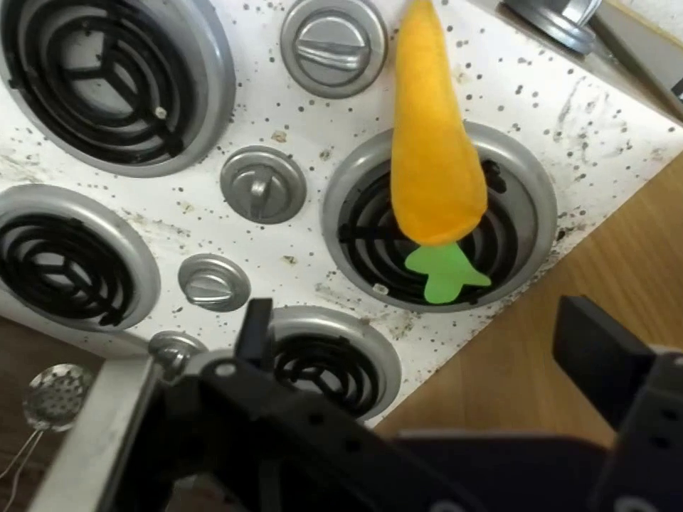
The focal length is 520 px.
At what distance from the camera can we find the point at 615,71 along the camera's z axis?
270mm

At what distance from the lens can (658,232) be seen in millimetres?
253

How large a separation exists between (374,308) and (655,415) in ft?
0.90

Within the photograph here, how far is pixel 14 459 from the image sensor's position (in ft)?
1.22

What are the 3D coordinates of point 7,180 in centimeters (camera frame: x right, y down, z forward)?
(-22.1, -5.0, 33.9)

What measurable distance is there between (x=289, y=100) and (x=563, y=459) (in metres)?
0.23

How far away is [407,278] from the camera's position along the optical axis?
31.7 centimetres

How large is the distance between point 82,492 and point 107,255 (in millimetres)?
302

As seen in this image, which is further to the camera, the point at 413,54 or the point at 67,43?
the point at 67,43

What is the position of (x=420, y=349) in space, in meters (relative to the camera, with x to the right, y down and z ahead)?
(0.057, 0.068, 0.381)

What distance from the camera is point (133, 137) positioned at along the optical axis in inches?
11.33

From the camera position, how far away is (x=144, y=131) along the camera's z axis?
0.937 feet

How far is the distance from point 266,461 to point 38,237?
0.32m

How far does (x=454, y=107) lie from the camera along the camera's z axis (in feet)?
0.79

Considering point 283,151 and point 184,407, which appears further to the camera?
point 283,151

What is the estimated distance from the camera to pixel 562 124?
0.855 ft

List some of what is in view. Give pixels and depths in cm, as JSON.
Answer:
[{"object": "carrot", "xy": [435, 156], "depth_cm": 23.5}]

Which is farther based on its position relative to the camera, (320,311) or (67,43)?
(320,311)
